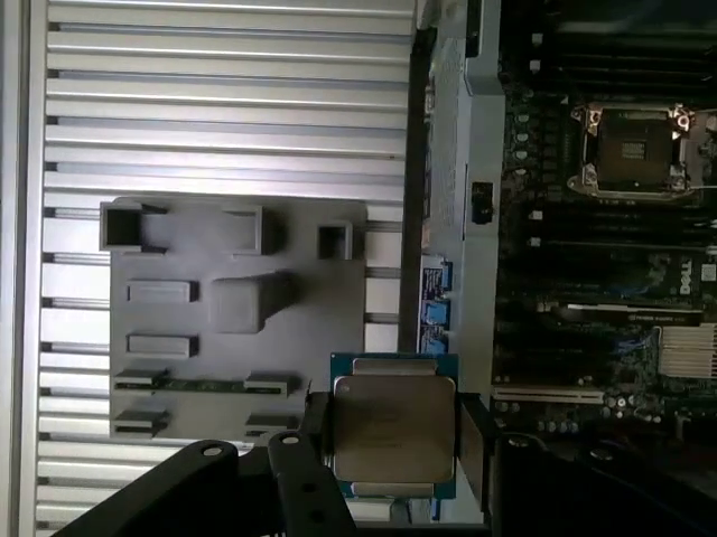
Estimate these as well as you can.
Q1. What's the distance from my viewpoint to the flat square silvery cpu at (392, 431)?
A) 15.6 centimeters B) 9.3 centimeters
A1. A) 15.6 centimeters

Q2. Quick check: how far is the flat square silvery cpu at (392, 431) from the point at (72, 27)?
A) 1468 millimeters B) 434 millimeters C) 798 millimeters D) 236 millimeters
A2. B) 434 millimeters

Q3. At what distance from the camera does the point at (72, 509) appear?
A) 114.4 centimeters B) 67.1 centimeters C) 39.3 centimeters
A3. C) 39.3 centimeters

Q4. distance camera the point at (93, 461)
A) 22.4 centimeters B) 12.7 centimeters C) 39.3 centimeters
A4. C) 39.3 centimeters

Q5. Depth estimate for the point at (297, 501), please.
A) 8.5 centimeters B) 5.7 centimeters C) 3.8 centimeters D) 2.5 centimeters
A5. A) 8.5 centimeters

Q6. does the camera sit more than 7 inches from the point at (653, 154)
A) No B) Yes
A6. B) Yes

